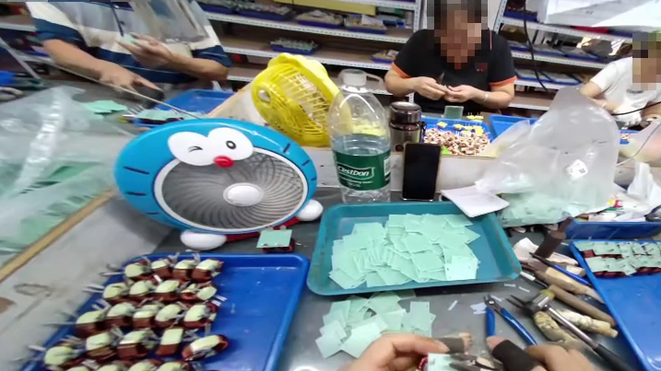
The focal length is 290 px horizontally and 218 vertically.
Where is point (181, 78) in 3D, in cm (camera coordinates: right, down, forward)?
(-46.6, -47.6, 140.2)

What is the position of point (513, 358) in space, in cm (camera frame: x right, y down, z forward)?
(13.9, 18.7, 17.9)

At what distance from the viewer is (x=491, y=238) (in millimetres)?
481

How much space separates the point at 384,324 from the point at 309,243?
260 mm

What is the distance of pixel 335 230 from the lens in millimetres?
582

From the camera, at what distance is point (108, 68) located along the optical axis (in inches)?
47.54

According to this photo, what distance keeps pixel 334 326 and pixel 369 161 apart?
0.360 meters

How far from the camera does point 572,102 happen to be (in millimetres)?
411

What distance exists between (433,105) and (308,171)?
140.1 centimetres

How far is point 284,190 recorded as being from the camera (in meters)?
0.537

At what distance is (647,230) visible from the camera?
0.427 m

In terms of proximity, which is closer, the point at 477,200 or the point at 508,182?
the point at 508,182

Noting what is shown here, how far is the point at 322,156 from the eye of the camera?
2.215 ft

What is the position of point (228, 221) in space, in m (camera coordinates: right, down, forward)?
(-0.148, 0.078, 0.539)

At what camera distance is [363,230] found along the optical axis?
56.1 cm

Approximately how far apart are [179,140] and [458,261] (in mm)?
438

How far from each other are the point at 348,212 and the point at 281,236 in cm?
14.4

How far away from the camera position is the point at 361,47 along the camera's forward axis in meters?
2.194

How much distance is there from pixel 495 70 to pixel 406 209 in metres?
0.989
